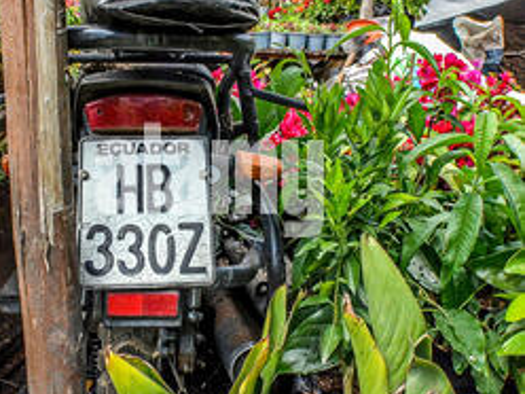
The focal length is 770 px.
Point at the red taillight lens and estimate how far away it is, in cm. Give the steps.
Pixel: (142, 115)
Edges: (85, 113), (200, 115)
Apparent size = √((200 − 85)² + (115 − 113)²) = 115 px
Real size ≈ 14.2 cm
Depth = focal length × real size ÷ apparent size = 770 × 14.2 ÷ 115 = 95.1 cm
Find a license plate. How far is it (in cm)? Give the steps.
Pixel: (145, 212)
Edges: (140, 138), (149, 287)
Apparent size = √((149 − 140)² + (287 − 138)²) = 149 px
Real size ≈ 17.8 cm
Depth = focal length × real size ÷ apparent size = 770 × 17.8 ÷ 149 = 92.0 cm
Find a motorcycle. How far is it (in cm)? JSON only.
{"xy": [166, 212], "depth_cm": 92.1}
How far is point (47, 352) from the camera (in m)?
0.809
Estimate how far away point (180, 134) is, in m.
0.974
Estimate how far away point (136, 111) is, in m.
0.957
